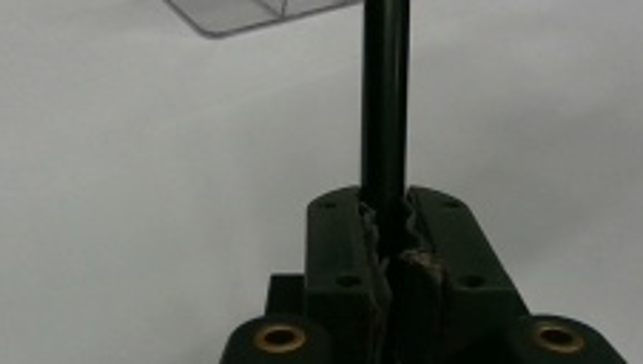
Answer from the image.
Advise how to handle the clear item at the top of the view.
Lift it gently by its edges.
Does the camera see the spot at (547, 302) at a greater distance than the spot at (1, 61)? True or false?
false
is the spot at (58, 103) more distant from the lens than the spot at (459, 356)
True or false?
true
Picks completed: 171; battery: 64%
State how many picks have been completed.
171 picks
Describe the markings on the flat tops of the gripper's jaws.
The dark jaws have small round holes in them.
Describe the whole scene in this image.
A dark gripper at the bottom of the view holds an upright black rod between its jaws. Behind it is a plain pale grey surface, with the edge of a clear plastic item showing at the top.
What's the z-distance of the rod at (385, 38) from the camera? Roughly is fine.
0.10 metres
